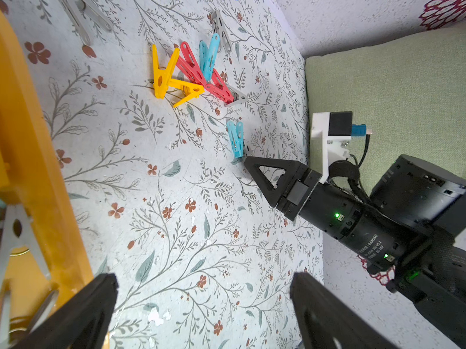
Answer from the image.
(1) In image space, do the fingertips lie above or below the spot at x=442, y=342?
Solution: The fingertips appear above the spot at x=442, y=342 in the photo.
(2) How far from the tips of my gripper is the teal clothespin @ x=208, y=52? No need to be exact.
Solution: The fingertips are 27 cm from the teal clothespin @ x=208, y=52.
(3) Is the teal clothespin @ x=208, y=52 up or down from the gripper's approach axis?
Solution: For pointing at the teal clothespin @ x=208, y=52, the required vertical shift in the tool frame is up.
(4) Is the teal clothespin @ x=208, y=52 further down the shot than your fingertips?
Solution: No.
